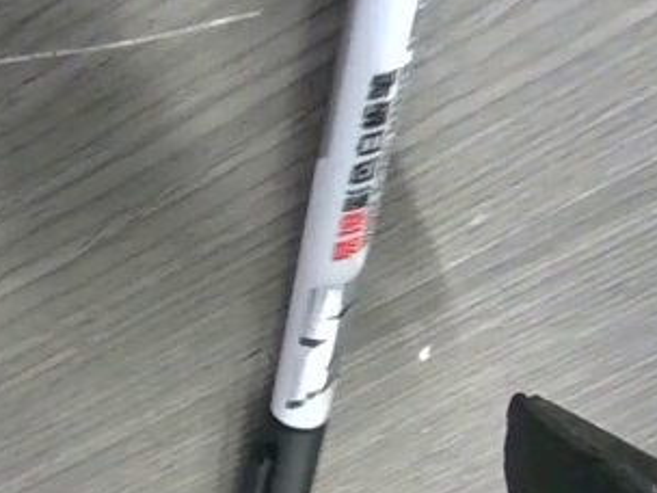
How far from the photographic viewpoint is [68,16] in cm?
12.7

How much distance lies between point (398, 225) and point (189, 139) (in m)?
0.04

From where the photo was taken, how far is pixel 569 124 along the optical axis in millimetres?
156

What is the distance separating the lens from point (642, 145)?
16.2 cm

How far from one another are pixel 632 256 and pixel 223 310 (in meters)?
0.07

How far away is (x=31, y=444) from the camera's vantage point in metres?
0.16

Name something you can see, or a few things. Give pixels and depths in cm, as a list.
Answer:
- marker [351, 187]: 14.3 cm

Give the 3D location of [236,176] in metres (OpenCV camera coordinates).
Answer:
(-0.015, -0.011, 0.146)

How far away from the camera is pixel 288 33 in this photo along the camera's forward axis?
137mm

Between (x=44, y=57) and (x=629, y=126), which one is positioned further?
(x=629, y=126)

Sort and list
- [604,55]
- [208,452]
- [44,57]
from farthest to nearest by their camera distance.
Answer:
[208,452] > [604,55] > [44,57]

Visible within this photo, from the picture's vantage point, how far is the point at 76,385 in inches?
6.17

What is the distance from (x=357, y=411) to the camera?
17.6 centimetres

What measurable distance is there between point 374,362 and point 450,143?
43mm

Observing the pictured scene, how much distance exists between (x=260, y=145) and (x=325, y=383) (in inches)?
1.77

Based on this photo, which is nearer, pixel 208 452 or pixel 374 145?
pixel 374 145

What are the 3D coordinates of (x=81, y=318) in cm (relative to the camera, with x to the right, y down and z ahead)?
(-4.1, 1.2, 15.1)

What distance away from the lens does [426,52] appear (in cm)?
14.4
